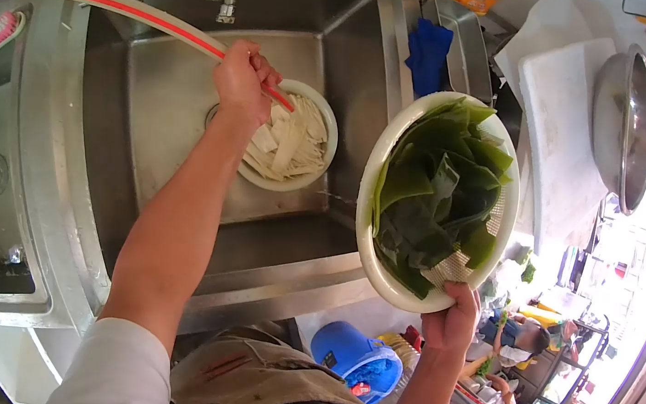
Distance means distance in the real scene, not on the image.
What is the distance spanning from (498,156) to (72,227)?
58.0 centimetres

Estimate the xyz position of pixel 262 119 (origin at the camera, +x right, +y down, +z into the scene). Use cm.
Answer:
(-7.2, -10.2, 33.0)

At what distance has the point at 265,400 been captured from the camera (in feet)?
0.572

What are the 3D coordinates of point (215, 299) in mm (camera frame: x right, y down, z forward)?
(-169, 156, 409)

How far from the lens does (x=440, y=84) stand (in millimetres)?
442

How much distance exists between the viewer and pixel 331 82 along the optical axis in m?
0.663

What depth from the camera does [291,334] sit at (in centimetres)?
52.7

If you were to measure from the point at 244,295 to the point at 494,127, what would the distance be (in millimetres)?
438

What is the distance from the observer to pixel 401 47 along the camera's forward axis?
0.455m

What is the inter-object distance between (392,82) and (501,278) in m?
2.297

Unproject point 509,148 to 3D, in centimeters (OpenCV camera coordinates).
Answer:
(24.1, -7.1, 30.1)

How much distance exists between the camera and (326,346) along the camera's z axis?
1325 mm

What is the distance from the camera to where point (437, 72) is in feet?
1.432

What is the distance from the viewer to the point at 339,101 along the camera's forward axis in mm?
642

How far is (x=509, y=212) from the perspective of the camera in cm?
32.5

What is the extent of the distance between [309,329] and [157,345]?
4.680 ft
